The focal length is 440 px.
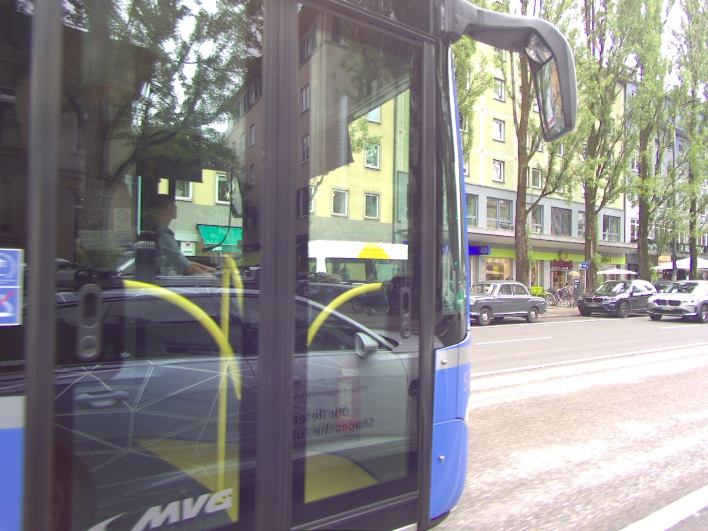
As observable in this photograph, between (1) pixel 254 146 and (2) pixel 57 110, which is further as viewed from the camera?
(1) pixel 254 146

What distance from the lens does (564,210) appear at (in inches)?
1453

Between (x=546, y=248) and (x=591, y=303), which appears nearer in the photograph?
(x=591, y=303)

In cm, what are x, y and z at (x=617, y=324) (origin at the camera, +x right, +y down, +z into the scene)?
(878, 189, 1494)

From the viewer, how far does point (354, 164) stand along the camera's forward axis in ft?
5.58

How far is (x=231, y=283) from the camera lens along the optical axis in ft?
6.84

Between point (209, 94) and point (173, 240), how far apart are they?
1.63 ft

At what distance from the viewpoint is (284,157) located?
9.53 ft

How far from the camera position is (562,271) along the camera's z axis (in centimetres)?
3679

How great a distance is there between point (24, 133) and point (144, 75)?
1.24ft

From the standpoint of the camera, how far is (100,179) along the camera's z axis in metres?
1.15

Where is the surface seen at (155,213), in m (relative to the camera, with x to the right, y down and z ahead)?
(-0.60, -0.15, 1.30)

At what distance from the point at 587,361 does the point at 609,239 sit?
3458 cm

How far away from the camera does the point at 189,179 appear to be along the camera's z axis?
128 centimetres

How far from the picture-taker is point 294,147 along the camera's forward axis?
2.61 m

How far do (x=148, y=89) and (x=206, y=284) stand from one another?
1.97 ft

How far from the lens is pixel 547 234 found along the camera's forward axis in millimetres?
32480

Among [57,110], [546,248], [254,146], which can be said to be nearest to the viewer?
[57,110]

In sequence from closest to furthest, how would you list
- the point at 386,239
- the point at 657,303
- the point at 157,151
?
the point at 157,151 < the point at 386,239 < the point at 657,303

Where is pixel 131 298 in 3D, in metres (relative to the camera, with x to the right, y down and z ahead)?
(-1.46, 0.20, 2.79)

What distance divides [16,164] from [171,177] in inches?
16.6

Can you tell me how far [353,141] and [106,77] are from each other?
2.94ft
